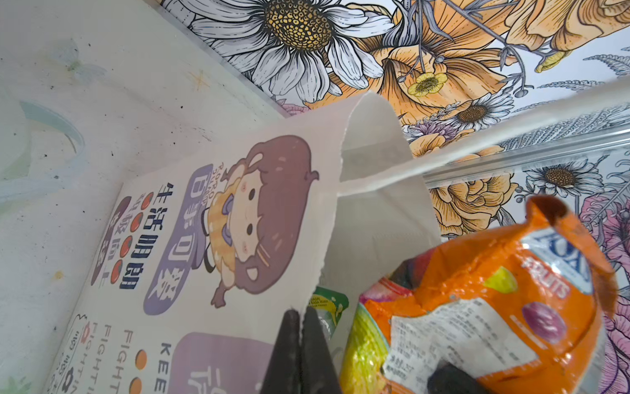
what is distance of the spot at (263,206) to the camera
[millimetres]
I'd say 146 mm.
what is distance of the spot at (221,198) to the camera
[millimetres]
I'd say 173 mm.
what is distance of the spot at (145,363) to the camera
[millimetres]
I'd say 161 mm.
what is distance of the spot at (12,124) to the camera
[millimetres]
I'd say 218 mm.
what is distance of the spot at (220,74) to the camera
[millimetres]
I'd say 408 mm.
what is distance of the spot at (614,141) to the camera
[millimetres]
I'd say 599 mm.
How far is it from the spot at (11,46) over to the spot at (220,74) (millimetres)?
Somewhere around 229 mm.
